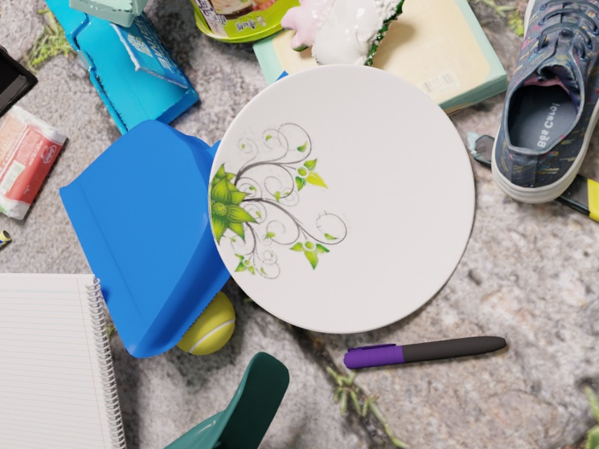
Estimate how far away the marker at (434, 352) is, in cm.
62.3
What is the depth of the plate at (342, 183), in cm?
64.0
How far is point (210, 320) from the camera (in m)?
0.655
